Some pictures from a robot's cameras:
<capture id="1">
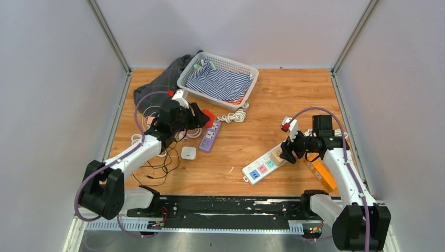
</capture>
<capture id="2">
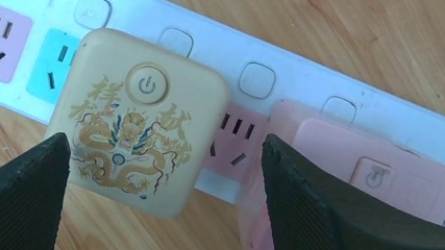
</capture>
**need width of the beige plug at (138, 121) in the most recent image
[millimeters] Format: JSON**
{"estimate_mm": 54}

